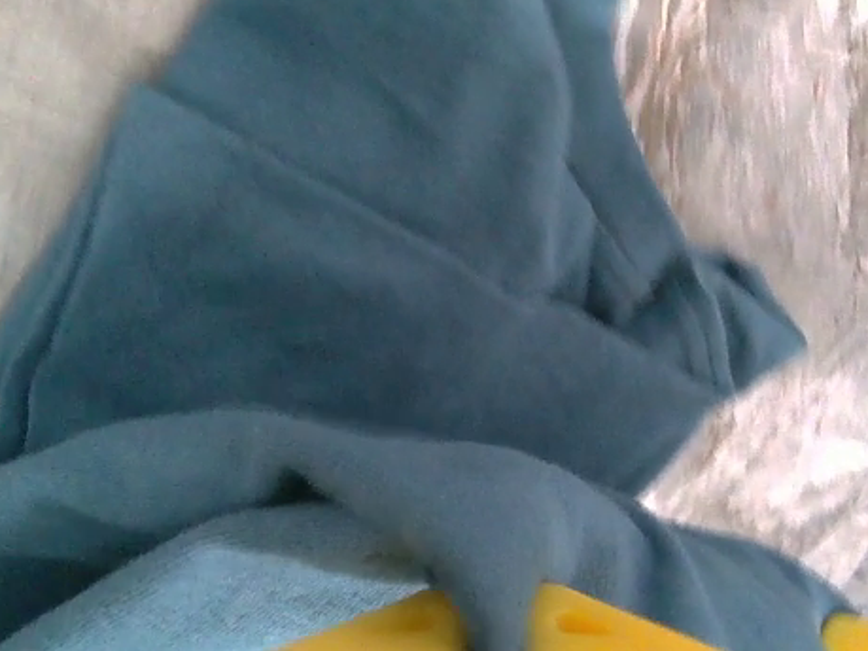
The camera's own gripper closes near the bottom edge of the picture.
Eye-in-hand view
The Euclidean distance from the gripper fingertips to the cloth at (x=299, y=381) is 0.089 meters.
